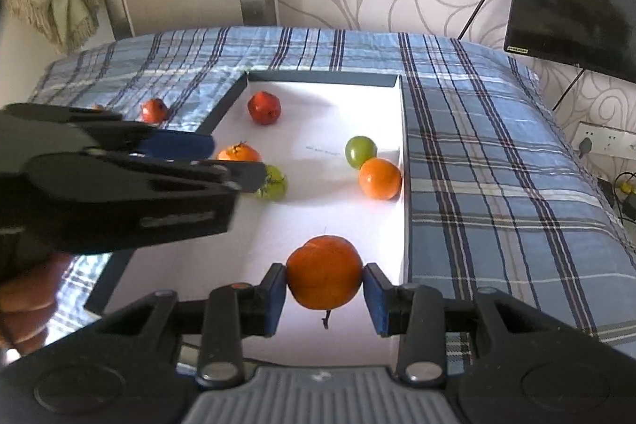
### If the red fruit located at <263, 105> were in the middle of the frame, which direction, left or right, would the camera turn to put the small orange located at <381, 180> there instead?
right

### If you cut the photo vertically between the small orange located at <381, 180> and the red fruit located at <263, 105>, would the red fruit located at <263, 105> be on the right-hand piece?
no

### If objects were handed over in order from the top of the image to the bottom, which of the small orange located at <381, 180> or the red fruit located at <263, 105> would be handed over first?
the red fruit

